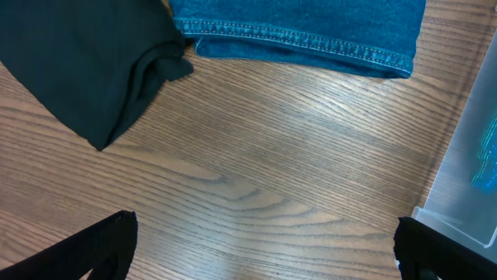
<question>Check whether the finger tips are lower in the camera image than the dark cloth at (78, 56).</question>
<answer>yes</answer>
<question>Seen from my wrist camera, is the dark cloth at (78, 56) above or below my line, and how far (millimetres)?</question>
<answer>up 31 mm</answer>
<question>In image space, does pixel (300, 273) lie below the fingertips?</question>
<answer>yes</answer>
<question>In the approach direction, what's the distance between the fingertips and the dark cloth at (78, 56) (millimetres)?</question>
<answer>153 mm</answer>
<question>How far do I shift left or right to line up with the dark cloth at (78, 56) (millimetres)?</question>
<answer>left 154 mm</answer>
